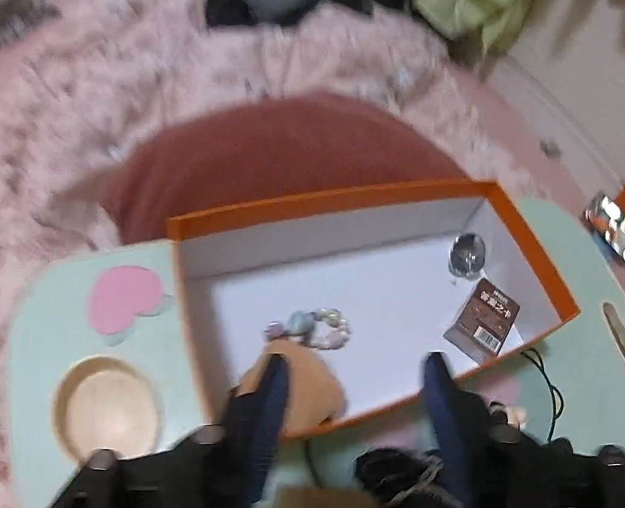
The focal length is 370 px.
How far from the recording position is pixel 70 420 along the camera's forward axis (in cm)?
18.4

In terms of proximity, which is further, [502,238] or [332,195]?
[502,238]

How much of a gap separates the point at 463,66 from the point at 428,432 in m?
1.120

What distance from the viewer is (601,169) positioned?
27.72 inches

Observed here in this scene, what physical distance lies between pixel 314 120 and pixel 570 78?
834mm

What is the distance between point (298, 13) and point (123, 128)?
56.1 centimetres

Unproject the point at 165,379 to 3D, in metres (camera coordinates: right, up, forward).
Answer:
(-0.091, -0.074, 0.205)

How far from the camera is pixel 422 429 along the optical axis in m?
0.209

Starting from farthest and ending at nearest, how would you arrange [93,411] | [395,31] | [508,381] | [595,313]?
[395,31] > [595,313] > [508,381] > [93,411]

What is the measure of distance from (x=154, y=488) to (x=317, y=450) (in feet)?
0.493

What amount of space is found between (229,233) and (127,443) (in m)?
0.142

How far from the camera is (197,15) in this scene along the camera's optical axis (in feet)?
2.395

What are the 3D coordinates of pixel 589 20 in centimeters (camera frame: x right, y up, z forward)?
(66.7, 60.6, 59.7)

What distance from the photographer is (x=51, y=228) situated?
37.0 cm

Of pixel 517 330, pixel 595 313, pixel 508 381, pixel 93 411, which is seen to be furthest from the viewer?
pixel 595 313

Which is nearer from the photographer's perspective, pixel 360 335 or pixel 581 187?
pixel 360 335

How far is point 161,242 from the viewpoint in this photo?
26.0cm

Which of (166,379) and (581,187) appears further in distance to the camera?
(581,187)

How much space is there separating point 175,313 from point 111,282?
5.6cm

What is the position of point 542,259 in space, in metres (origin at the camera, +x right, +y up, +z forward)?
(0.166, -0.003, 0.233)

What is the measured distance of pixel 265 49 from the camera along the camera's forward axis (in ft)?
1.904

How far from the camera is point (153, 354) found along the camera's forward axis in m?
0.213

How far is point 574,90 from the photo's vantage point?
0.717 meters
